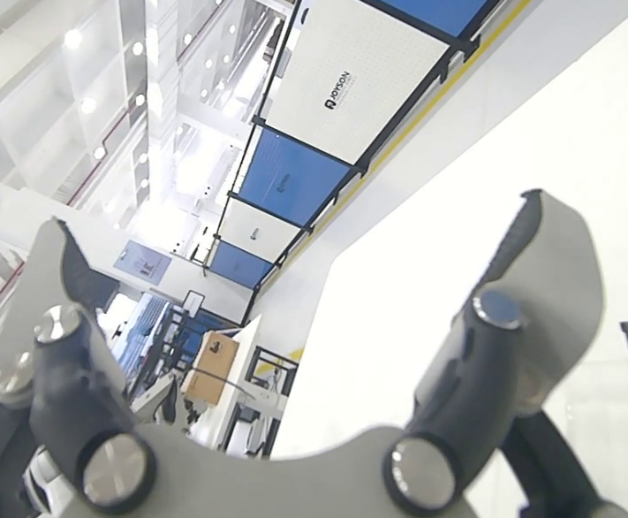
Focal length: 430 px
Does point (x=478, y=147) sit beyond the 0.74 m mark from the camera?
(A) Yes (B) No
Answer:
(B)
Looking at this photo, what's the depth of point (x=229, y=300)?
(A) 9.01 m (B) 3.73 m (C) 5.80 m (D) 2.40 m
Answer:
(C)
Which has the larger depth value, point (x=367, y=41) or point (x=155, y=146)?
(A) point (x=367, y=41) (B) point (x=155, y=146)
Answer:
(B)
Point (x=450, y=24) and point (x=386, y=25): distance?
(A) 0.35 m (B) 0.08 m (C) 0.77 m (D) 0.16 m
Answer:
(A)
